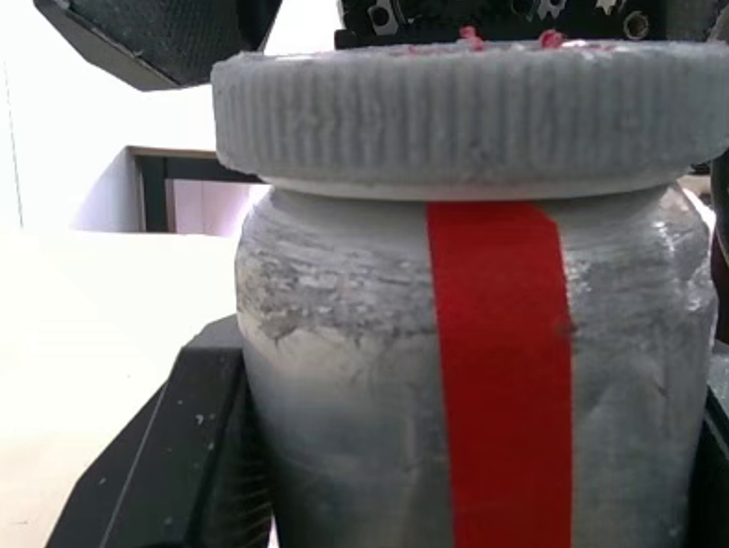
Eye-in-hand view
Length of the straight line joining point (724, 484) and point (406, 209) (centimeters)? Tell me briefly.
~3.7 cm
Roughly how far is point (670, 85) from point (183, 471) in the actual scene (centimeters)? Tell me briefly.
Straight line: 5.2 cm.
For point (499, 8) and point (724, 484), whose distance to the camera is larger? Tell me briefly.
Point (499, 8) is further away.
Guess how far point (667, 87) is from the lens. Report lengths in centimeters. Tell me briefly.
Maybe 5.7 cm.
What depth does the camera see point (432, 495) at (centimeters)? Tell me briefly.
6.1 cm from the camera.
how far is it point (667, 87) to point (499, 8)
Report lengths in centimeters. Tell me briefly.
It comes to 9.6 cm.
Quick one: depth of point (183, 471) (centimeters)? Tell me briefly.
That's 6.4 cm.
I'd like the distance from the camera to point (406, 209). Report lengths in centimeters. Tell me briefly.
6.0 cm or so.
